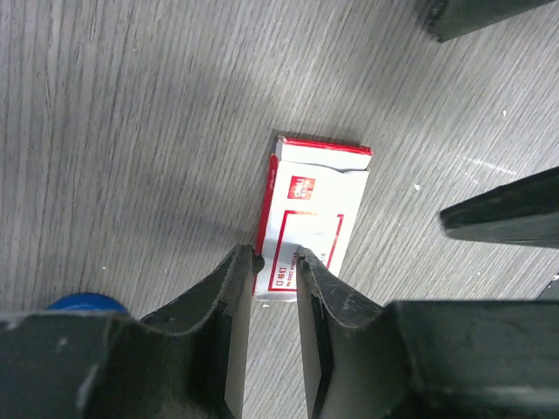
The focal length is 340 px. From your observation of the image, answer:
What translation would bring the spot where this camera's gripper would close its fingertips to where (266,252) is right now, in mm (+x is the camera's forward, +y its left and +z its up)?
(1, 3, 0)

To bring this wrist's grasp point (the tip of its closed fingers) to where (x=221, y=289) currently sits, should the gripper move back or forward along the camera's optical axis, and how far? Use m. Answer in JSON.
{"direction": "back", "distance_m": 0.056}

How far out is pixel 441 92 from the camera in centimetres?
14.2

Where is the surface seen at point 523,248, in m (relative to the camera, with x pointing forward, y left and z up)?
(0.195, -0.140, -0.021)

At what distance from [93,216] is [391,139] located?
0.13 m

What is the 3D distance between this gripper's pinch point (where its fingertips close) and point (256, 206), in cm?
2.2

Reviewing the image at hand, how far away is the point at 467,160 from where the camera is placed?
16.0 cm

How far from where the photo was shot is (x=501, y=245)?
7.51 inches

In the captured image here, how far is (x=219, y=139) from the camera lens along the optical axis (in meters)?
0.13

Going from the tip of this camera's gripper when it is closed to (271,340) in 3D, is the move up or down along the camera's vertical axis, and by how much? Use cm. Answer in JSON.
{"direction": "down", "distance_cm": 5.3}

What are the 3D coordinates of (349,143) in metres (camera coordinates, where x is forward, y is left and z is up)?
(0.144, -0.029, 0.029)

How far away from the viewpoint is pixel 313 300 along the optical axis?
0.285ft

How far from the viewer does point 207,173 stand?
138 mm

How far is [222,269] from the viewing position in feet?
0.36

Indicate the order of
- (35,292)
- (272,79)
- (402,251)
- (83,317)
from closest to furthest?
1. (83,317)
2. (272,79)
3. (35,292)
4. (402,251)

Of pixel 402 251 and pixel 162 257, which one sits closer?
pixel 162 257

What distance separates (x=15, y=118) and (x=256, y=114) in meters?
0.08

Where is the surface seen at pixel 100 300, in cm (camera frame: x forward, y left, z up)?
(15.1, 8.0, -4.0)

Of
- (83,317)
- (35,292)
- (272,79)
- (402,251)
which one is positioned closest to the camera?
(83,317)

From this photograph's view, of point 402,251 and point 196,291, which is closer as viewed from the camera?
point 196,291

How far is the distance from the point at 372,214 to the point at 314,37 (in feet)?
0.27

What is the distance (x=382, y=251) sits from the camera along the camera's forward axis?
0.576ft

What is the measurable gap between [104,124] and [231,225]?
0.208 feet

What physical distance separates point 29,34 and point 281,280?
0.13 metres

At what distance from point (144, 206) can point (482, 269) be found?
0.606 feet

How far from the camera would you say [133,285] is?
15.5 cm

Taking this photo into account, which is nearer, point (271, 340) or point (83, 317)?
point (83, 317)
